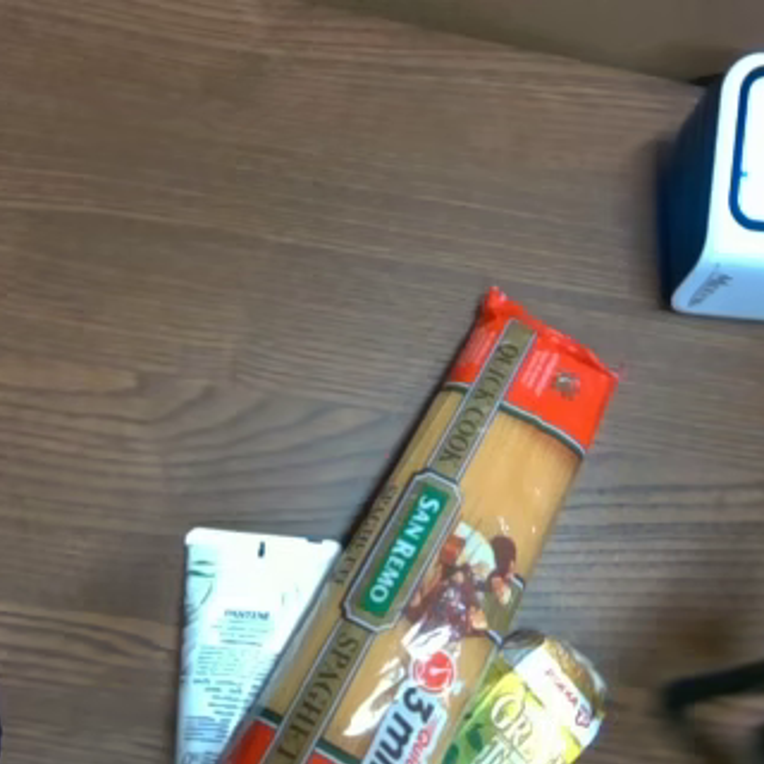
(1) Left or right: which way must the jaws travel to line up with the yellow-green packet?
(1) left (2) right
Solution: 2
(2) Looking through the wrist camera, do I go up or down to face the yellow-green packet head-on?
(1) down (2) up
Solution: 1
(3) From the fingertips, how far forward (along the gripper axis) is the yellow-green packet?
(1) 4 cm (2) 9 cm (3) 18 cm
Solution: 3
